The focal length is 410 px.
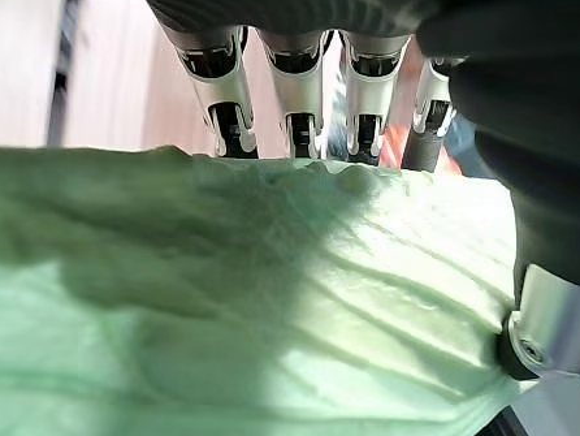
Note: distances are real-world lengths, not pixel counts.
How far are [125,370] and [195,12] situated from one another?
7.6cm

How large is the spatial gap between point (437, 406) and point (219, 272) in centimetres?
6.3

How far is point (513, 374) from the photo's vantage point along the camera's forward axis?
92mm

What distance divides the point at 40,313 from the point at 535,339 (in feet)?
0.34

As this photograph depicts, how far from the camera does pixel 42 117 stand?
0.25 metres

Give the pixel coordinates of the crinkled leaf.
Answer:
[172, 335]

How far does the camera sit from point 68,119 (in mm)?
263

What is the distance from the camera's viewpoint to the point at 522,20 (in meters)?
0.04

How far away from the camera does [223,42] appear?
0.12m

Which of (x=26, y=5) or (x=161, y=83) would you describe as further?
(x=161, y=83)

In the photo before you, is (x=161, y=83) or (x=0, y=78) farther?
(x=161, y=83)

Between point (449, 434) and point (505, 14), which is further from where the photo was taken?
point (449, 434)

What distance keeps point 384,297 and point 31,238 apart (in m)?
0.08

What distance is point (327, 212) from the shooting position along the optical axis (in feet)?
0.39

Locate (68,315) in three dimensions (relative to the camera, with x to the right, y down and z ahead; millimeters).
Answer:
(-47, 21, 93)

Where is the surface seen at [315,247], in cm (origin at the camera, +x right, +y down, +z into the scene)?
(0.7, 0.8, 11.1)

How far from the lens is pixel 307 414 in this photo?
87 mm

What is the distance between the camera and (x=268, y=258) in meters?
0.11
